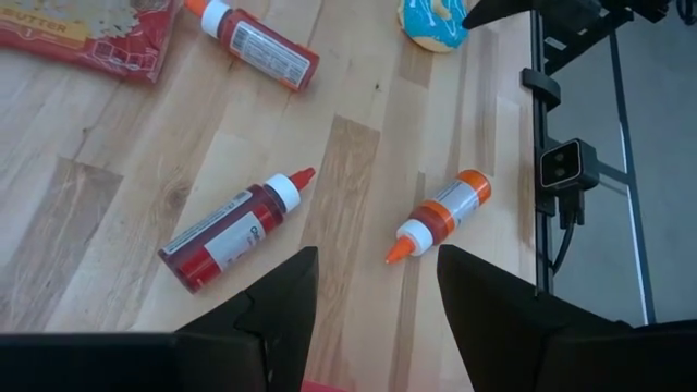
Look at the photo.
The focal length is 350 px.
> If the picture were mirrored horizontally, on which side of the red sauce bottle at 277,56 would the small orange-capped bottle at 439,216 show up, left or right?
left
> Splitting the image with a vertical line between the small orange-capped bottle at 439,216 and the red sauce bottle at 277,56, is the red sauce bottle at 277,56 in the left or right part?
left
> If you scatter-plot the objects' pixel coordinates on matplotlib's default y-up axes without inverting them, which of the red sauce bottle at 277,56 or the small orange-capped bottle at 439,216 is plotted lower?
the red sauce bottle
